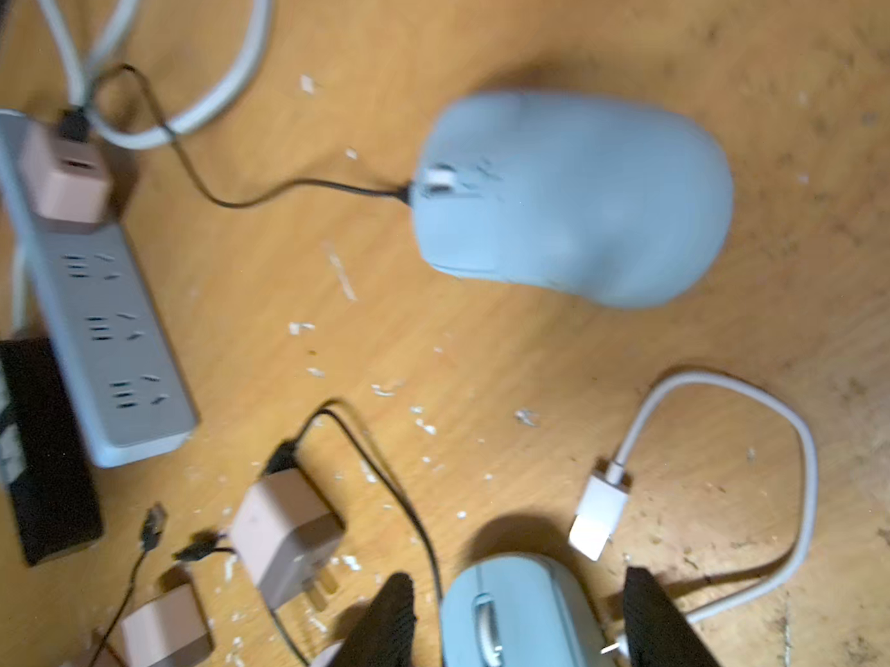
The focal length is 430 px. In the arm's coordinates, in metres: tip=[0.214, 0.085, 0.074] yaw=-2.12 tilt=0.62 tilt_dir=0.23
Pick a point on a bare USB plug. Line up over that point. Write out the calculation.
Bare USB plug: pixel (598, 513)
Where the gripper would land: (589, 497)
Error right in the picture ≈ 0.003 m
Error up in the picture ≈ -0.005 m
Picture right, in the arm's axes = (cos(yaw), sin(yaw)) = (cos(-2.12), sin(-2.12)) = (-0.522, -0.853)
Picture up, in the arm's axes = (-sin(yaw), cos(yaw)) = (0.853, -0.522)
Move = error right · picture right + error up · picture up = 0.003 · (-0.522, -0.853) + (-0.005) · (0.853, -0.522) = (-0.006, 0.000) m
Target = tip + move = (0.214, 0.085) + (-0.006, 0.000) = (0.208, 0.085) m
Distance to move = √((-0.006)² + 0.000²) = 0.006 m
Already lined up (within 0.02 m)? 0.006 < 0.02, so yes
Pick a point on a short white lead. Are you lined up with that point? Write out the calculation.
Short white lead: pixel (813, 480)
Where the gripper would land: (589, 497)
Error right in the picture ≈ 0.065 m
Error up in the picture ≈ 0.014 m
Picture right, in the arm's axes = (cos(yaw), sin(yaw)) = (cos(-2.12), sin(-2.12)) = (-0.522, -0.853)
Picture up, in the arm's axes = (-sin(yaw), cos(yaw)) = (0.853, -0.522)
Move = error right · picture right + error up · picture up = 0.065 · (-0.522, -0.853) + 0.014 · (0.853, -0.522) = (-0.022, -0.063) m
Target = tip + move = (0.214, 0.085) + (-0.022, -0.063) = (0.192, 0.022) m
Distance to move = √((-0.022)² + (-0.063)²) = 0.067 m
Lined up (within 0.02 m)? 0.067 ≥ 0.02, so no
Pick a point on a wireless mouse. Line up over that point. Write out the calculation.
Wireless mouse: pixel (569, 196)
Where the gripper would land: (589, 497)
Error right in the picture ≈ 0.001 m
Error up in the picture ≈ 0.090 m
Picture right, in the arm's axes = (cos(yaw), sin(yaw)) = (cos(-2.12), sin(-2.12)) = (-0.522, -0.853)
Picture up, in the arm's axes = (-sin(yaw), cos(yaw)) = (0.853, -0.522)
Move = error right · picture right + error up · picture up = 0.001 · (-0.522, -0.853) + 0.090 · (0.853, -0.522) = (0.076, -0.048) m
Target = tip + move = (0.214, 0.085) + (0.076, -0.048) = (0.290, 0.037) m
Distance to move = √(0.076² + (-0.048)²) = 0.090 m
Already lined up (within 0.02 m)? 0.090 ≥ 0.02, so no
